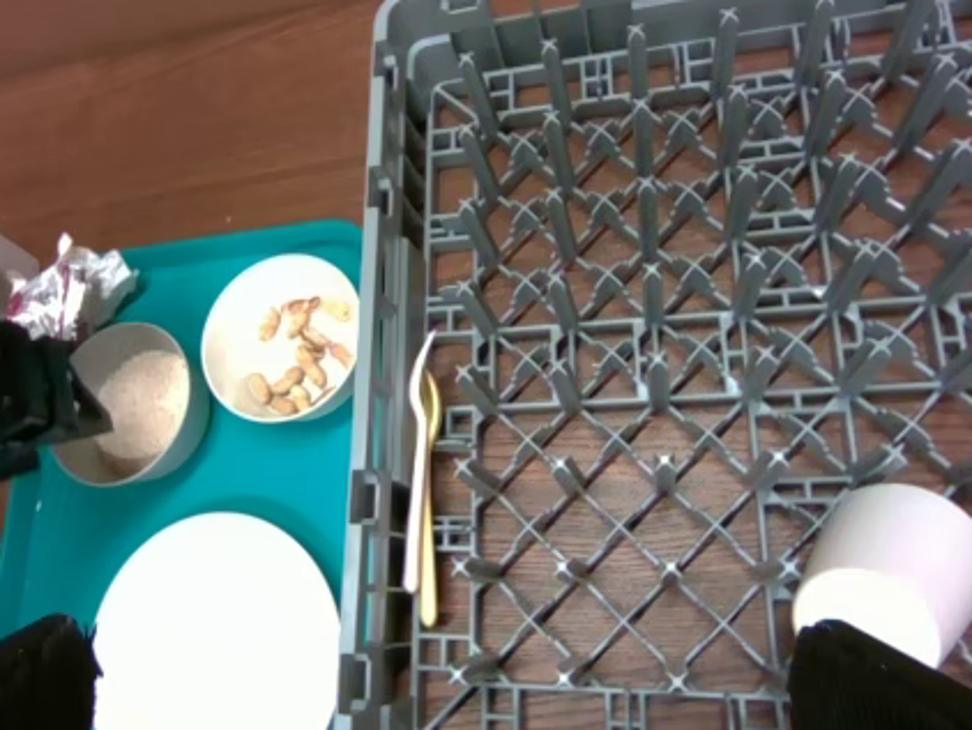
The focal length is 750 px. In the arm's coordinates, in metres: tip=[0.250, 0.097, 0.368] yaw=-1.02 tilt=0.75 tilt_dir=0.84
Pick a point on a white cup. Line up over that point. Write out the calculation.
White cup: at (899, 569)
Going straight down, the gripper lands at: (604, 614)
Offset right in the image ≈ 0.128 m
Offset up in the image ≈ 0.021 m
Image right, in the arm's axes = (cos(yaw), sin(yaw)) = (cos(-1.02), sin(-1.02)) = (0.523, -0.852)
Image up, in the arm's axes = (-sin(yaw), cos(yaw)) = (0.852, 0.523)
Move = offset right × image right + offset up × image up = 0.128 × (0.523, -0.852) + 0.021 × (0.852, 0.523) = (0.085, -0.098) m
Goal = tip + move = (0.250, 0.097) + (0.085, -0.098) = (0.335, -0.001) m
Length of the move = √(0.085² + (-0.098)²) = 0.130 m
Lined up before moving (within 0.02 m)? 0.130 ≥ 0.02, so no
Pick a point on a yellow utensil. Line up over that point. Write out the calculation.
Yellow utensil: at (429, 383)
Going straight down, the gripper lands at: (604, 614)
Offset right in the image ≈ -0.098 m
Offset up in the image ≈ 0.138 m
Image right, in the arm's axes = (cos(yaw), sin(yaw)) = (cos(-1.02), sin(-1.02)) = (0.523, -0.852)
Image up, in the arm's axes = (-sin(yaw), cos(yaw)) = (0.852, 0.523)
Move = offset right × image right + offset up × image up = -0.098 × (0.523, -0.852) + 0.138 × (0.852, 0.523) = (0.066, 0.156) m
Goal = tip + move = (0.250, 0.097) + (0.066, 0.156) = (0.316, 0.253) m
Length of the move = √(0.066² + 0.156²) = 0.169 m
Lined up before moving (within 0.02 m)? 0.169 ≥ 0.02, so no
